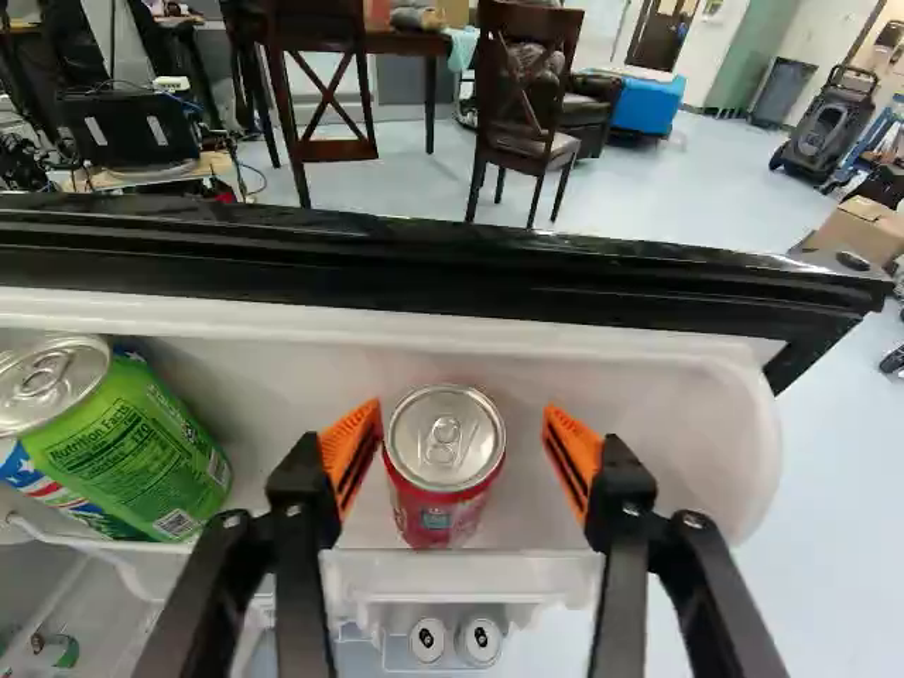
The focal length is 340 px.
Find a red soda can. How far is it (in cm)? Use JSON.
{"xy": [435, 506], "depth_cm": 14.3}
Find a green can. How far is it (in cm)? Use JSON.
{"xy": [130, 448], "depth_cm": 14.1}
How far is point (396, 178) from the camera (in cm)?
225.8
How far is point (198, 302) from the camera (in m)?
0.136
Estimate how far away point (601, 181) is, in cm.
262.7
